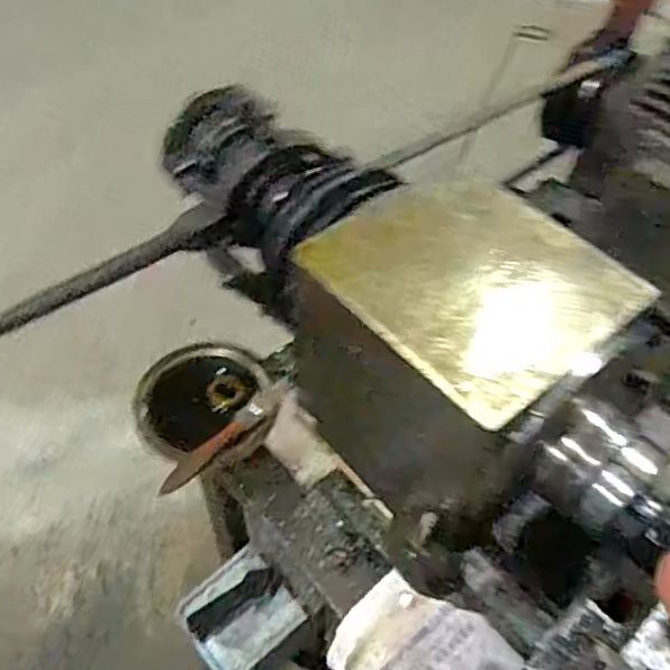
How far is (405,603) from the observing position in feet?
1.941

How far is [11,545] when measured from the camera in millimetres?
1389

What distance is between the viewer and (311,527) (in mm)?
660

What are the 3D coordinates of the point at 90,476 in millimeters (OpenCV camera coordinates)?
(-509, 292, 1455)

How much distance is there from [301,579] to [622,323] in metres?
0.378

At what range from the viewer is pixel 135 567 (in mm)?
1368

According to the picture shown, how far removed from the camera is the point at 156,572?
136.7 centimetres

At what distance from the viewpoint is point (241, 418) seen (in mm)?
637

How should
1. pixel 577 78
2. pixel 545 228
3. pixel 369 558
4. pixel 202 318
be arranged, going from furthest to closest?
pixel 202 318 → pixel 577 78 → pixel 369 558 → pixel 545 228

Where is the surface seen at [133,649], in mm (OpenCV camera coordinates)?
(-367, 568, 1291)

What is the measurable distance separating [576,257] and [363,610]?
34.8 centimetres

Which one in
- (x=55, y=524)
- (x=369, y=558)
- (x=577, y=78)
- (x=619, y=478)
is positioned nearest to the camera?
(x=619, y=478)

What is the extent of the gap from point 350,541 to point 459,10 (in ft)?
4.163

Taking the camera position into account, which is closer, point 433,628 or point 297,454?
point 433,628

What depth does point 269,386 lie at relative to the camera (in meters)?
0.665

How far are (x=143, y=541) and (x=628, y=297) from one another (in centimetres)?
119.3

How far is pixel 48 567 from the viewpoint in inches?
53.16

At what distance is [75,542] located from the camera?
4.516ft

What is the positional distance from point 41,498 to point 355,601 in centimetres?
103.5

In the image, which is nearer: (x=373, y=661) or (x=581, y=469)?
(x=581, y=469)

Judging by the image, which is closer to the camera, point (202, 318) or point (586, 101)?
point (586, 101)

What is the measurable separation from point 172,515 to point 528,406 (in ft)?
3.805

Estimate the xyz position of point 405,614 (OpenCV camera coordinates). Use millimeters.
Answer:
(57, 229, 589)
